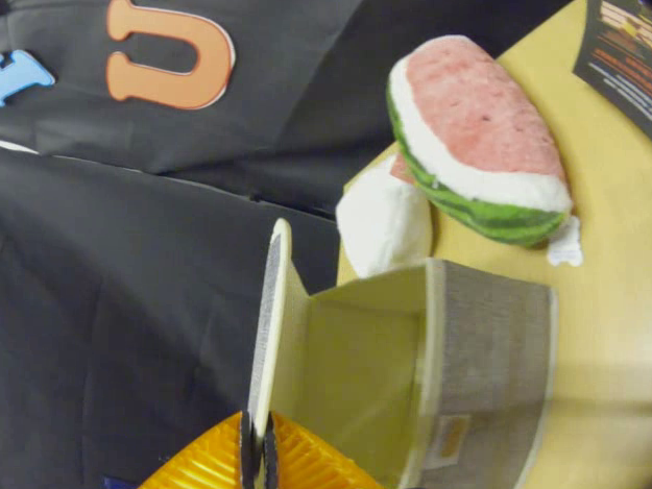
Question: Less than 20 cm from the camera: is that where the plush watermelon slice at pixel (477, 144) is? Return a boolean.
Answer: false

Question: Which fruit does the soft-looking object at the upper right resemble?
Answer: Watermelon

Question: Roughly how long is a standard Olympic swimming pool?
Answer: An Olympic swimming pool is 50 metres long.

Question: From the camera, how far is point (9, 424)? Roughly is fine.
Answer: From the viewpoint of this photo, point (9, 424) is 56 cm away.

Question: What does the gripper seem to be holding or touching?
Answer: The edge of an open box

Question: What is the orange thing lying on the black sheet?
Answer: A letter U

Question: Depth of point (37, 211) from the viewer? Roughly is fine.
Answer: The z-distance from the camera to point (37, 211) is 79 cm.

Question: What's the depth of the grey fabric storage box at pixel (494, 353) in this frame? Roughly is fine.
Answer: The distance between the lens and the grey fabric storage box at pixel (494, 353) is 19 cm.

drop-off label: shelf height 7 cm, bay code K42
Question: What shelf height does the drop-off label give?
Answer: 7 cm

